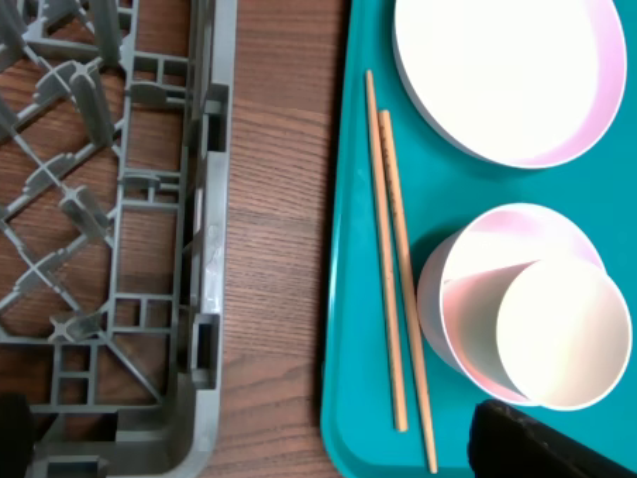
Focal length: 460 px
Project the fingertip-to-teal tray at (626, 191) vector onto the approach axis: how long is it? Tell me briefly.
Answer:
The teal tray at (626, 191): 10.6 inches.
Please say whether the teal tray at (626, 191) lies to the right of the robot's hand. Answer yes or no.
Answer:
yes
